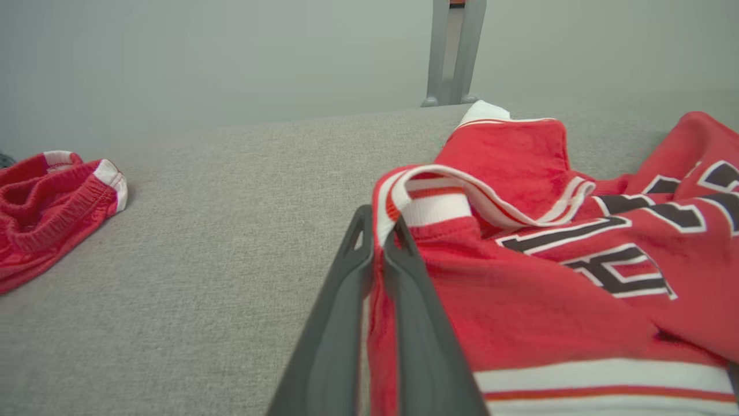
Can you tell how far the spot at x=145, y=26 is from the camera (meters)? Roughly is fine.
0.47

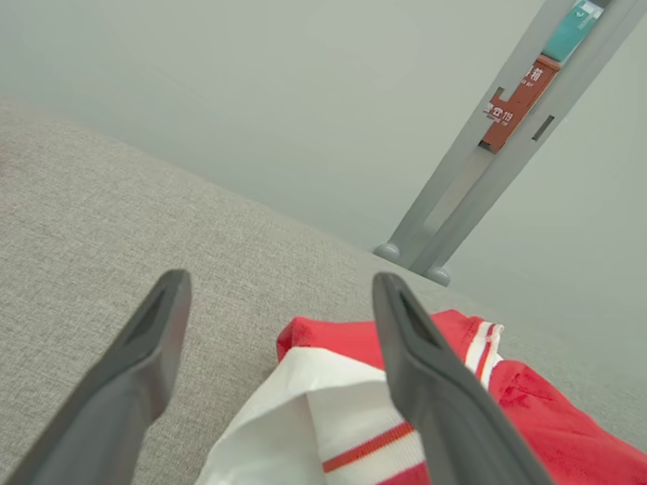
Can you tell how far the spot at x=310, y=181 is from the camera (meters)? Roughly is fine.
0.68

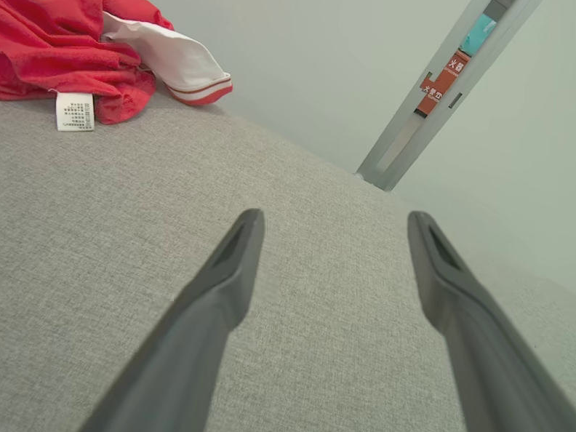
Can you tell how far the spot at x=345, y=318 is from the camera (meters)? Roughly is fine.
0.27

